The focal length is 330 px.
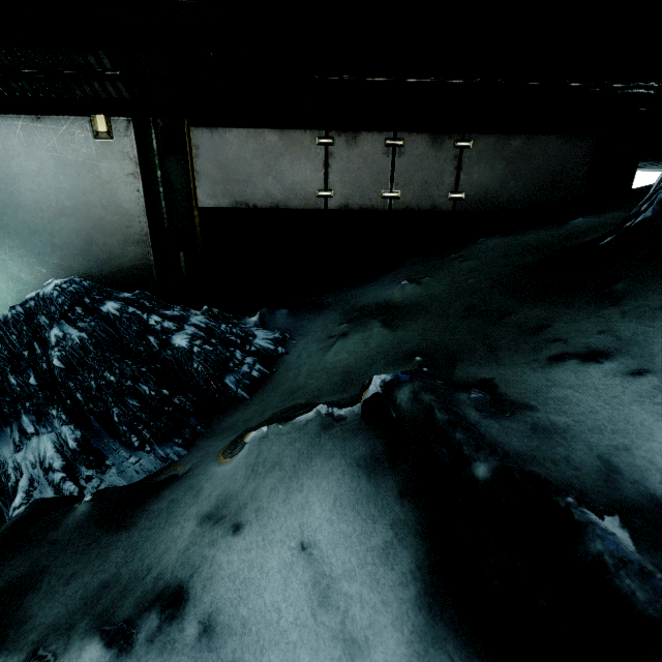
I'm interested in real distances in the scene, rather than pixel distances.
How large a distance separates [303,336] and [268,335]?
25cm

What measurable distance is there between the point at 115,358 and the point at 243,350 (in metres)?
0.72

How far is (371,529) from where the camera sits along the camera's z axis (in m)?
0.87

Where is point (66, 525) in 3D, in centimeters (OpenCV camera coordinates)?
(-97, 72, 122)

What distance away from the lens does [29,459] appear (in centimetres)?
177

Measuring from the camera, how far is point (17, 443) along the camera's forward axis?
1.85 m

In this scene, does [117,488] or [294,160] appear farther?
[294,160]

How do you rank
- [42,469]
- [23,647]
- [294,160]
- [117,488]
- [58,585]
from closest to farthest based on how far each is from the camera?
1. [23,647]
2. [58,585]
3. [117,488]
4. [42,469]
5. [294,160]

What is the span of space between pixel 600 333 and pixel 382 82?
6.85ft

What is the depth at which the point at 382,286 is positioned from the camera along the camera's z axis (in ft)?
9.11

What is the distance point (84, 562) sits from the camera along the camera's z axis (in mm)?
1100

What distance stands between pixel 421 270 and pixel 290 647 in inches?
96.7

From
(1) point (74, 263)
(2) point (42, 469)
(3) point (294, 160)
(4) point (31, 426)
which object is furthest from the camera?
(1) point (74, 263)

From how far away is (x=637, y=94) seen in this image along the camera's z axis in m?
2.31

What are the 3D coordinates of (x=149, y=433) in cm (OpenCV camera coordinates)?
(-98, 55, 178)

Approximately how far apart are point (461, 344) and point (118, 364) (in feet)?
6.12

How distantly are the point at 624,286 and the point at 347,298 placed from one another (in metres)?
1.82

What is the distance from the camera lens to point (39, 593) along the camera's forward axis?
1015mm

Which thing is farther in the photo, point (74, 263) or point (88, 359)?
point (74, 263)

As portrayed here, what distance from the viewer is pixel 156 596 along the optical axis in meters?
0.94

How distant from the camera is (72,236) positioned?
2.75 metres

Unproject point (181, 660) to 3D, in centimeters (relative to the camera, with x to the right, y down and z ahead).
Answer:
(-37, 81, 81)

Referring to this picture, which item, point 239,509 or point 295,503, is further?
point 239,509
